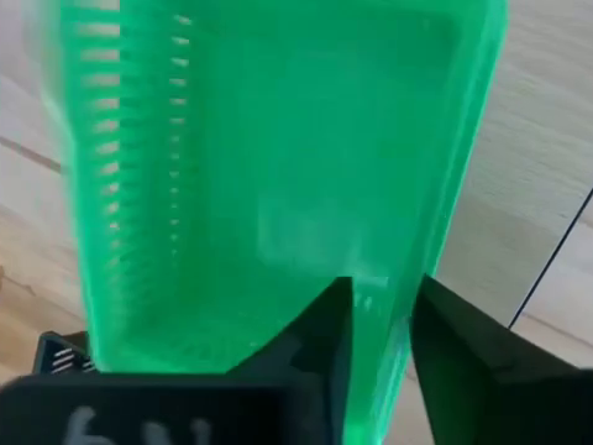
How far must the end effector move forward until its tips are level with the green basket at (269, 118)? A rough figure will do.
8 cm.
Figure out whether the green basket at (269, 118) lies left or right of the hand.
Left.
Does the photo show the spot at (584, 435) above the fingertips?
No.
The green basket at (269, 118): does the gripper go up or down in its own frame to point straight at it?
Up.
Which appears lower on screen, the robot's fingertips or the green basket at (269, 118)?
The robot's fingertips.
